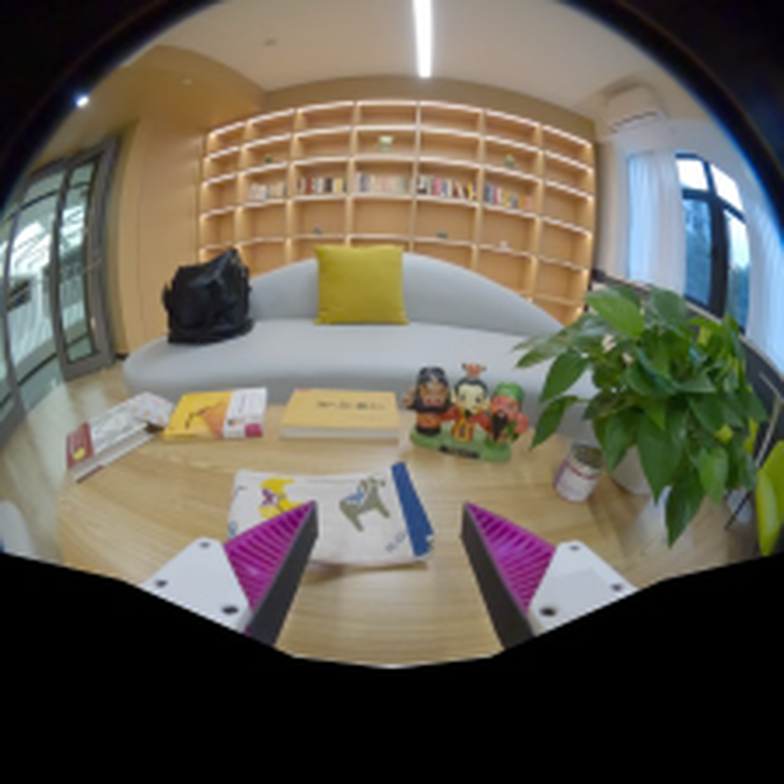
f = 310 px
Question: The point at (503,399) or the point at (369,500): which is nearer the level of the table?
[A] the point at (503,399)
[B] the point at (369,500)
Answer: [B]

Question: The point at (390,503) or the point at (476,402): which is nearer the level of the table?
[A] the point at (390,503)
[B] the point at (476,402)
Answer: [A]

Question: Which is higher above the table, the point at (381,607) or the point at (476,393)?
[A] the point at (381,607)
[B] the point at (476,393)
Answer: [B]

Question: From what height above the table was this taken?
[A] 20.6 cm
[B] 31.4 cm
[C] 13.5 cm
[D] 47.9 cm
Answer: [B]

